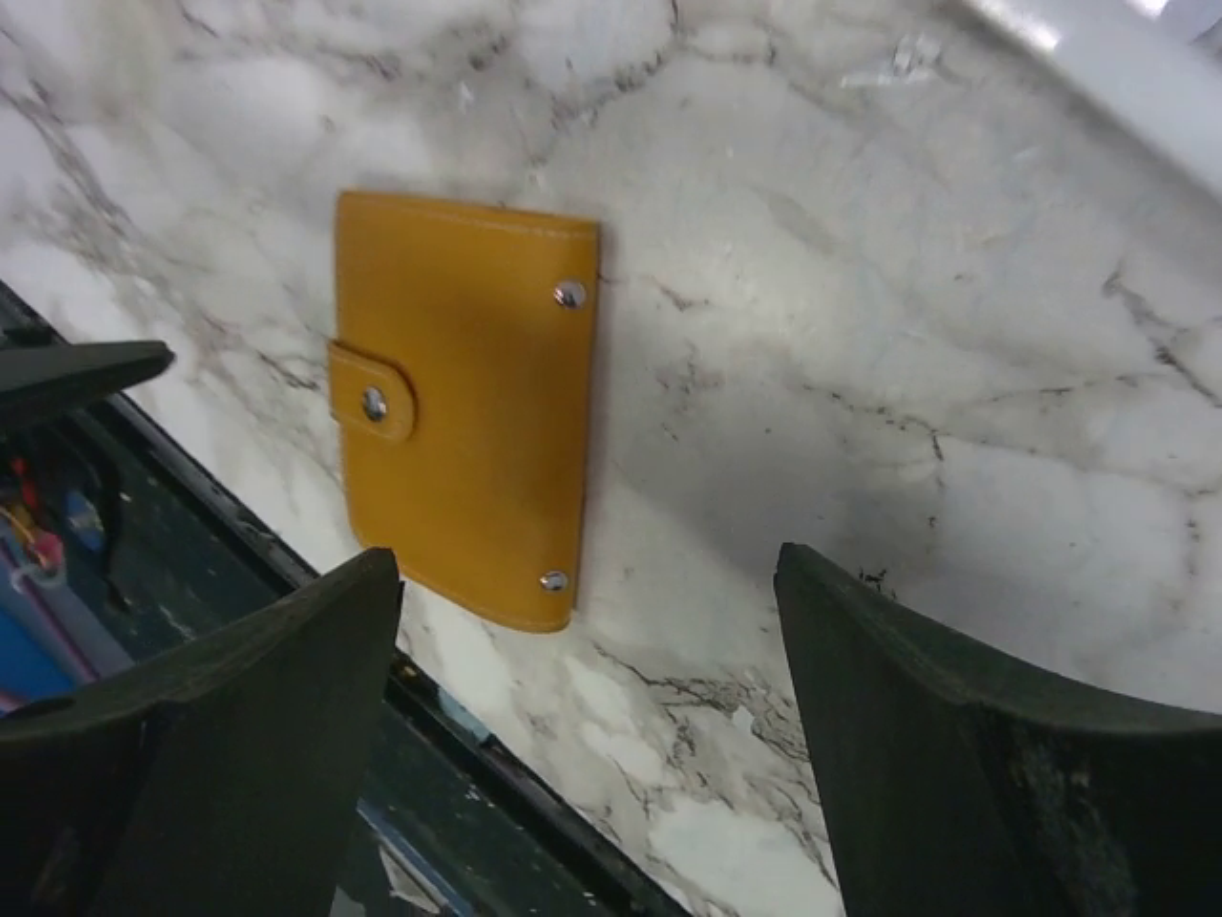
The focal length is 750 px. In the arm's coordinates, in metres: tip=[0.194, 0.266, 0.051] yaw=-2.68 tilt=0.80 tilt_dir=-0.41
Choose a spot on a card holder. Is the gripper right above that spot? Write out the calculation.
Card holder: pixel (461, 354)
Going straight down, the gripper lands at: (675, 507)
Gap right in the image: about -0.051 m
Gap up in the image: about 0.035 m
Image right, in the arm's axes = (cos(yaw), sin(yaw)) = (cos(-2.68), sin(-2.68)) = (-0.895, -0.445)
Image up, in the arm's axes = (-sin(yaw), cos(yaw)) = (0.445, -0.895)
Move = gap right * image right + gap up * image up = -0.051 * (-0.895, -0.445) + 0.035 * (0.445, -0.895) = (0.061, -0.009) m
Target = tip + move = (0.194, 0.266) + (0.061, -0.009) = (0.255, 0.257) m
Distance to move = sqrt(0.061^2 + (-0.009)^2) = 0.062 m
Lined up (within 0.02 m)? 0.062 >= 0.02, so no
